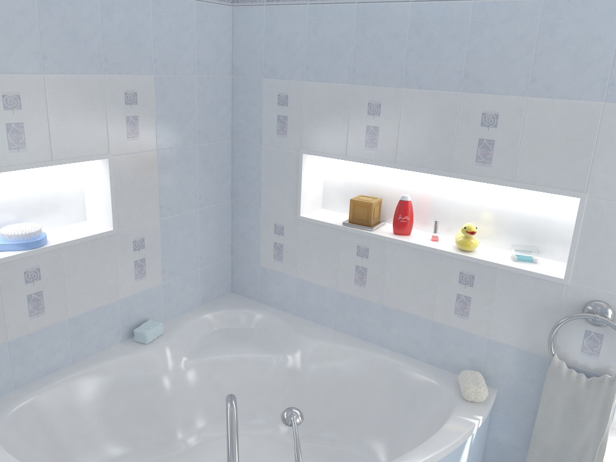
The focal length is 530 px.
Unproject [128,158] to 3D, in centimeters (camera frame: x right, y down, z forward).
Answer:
(-79, -32, 235)

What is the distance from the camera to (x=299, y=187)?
2661mm

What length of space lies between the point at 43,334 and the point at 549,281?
204cm

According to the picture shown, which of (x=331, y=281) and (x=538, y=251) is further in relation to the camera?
(x=331, y=281)

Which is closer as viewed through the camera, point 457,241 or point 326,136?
point 457,241

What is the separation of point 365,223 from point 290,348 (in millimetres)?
728

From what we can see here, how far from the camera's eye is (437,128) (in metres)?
2.19

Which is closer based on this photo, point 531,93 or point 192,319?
point 531,93

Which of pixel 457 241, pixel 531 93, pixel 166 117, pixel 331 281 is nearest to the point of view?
pixel 531 93

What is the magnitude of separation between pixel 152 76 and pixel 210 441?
170 cm

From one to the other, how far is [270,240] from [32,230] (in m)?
1.17

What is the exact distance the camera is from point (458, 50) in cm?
207

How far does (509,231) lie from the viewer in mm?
2306

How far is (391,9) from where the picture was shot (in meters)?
2.19

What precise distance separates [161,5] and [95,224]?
1.01 meters

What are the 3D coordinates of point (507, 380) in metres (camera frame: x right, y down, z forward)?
(0.84, 0.63, 2.26)

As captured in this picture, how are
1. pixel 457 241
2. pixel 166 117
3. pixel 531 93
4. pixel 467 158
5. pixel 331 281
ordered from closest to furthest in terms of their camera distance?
pixel 531 93 < pixel 467 158 < pixel 457 241 < pixel 166 117 < pixel 331 281

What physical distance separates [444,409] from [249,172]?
4.94ft

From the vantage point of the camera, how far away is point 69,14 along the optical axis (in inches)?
78.7

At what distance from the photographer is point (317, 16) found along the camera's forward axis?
2397 mm

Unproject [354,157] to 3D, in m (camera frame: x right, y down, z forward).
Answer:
(0.21, -0.34, 2.45)

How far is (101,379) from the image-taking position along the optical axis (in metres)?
2.33

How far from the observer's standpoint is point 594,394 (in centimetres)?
200
